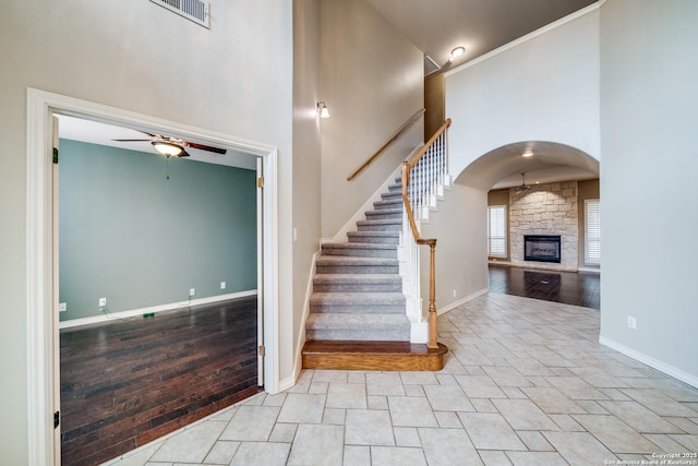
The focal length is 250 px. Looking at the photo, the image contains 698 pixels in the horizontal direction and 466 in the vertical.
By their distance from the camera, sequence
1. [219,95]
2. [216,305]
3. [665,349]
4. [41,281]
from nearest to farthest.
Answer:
[41,281] → [219,95] → [665,349] → [216,305]

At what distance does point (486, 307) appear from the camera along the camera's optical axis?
4.51 metres

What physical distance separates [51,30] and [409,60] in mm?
6175

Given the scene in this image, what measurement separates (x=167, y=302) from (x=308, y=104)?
13.3ft

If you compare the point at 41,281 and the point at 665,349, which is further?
the point at 665,349

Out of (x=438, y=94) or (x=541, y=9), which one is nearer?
(x=541, y=9)

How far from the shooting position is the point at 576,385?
2.24 m

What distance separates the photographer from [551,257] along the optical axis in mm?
8523

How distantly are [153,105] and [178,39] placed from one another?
0.50 metres

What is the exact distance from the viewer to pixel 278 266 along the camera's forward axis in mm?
2213

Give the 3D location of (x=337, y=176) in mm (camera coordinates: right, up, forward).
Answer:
(-192, 951, 4270)

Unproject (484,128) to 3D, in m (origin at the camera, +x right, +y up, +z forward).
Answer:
(2.13, 1.64, 4.00)

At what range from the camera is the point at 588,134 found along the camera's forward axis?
10.3 feet

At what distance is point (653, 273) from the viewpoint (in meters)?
2.50

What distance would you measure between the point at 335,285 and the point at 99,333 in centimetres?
325

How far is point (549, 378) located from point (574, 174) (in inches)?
283

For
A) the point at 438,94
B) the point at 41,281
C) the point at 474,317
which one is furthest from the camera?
the point at 438,94

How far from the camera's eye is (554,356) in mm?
2756

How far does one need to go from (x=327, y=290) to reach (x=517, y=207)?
9007 millimetres

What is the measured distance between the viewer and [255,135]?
6.81 feet

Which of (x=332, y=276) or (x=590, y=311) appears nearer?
(x=332, y=276)

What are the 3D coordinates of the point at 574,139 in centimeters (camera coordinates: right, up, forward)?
(287, 120, 324)

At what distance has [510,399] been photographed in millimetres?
2053
